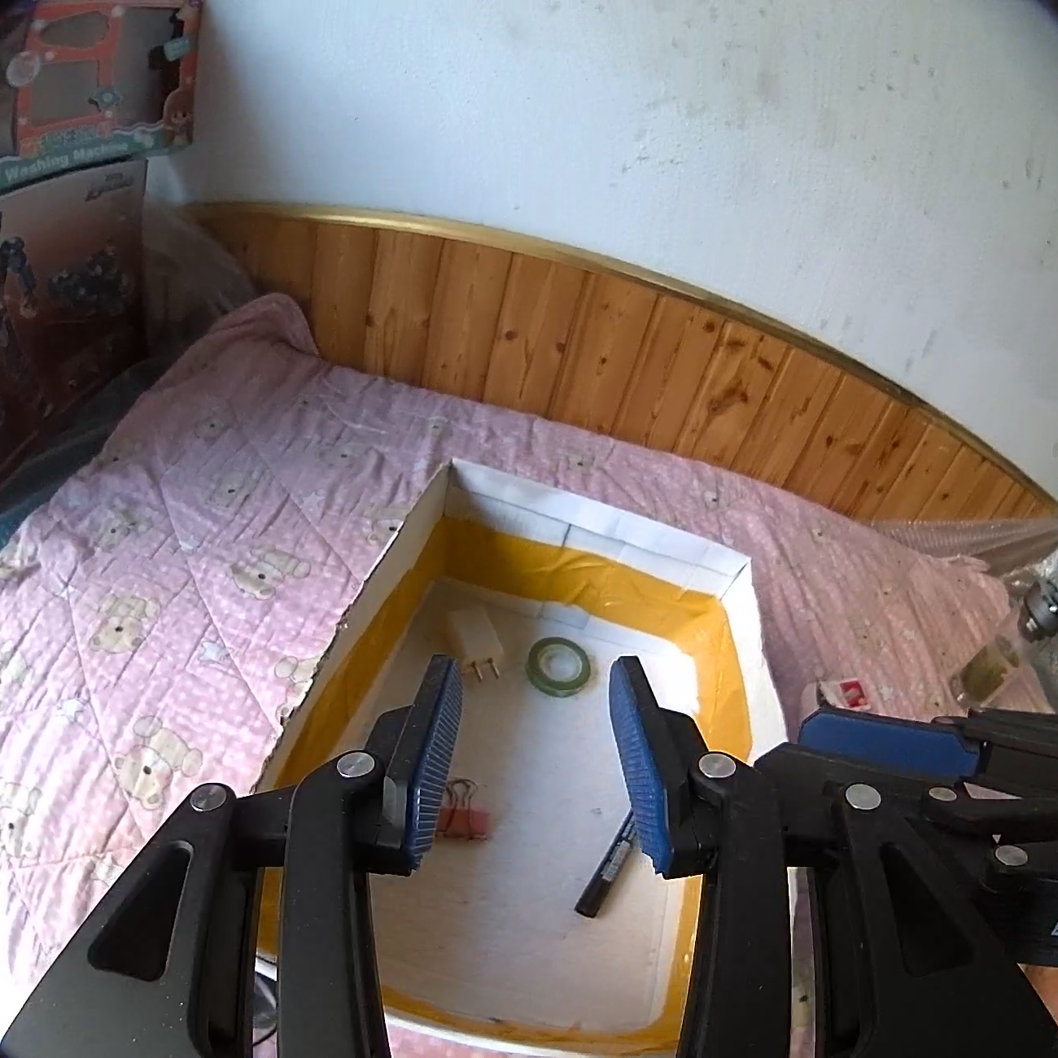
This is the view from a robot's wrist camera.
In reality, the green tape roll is 1.9 in wide.
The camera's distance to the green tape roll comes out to 14.4 in.
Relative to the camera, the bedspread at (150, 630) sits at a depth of 11.6 in.
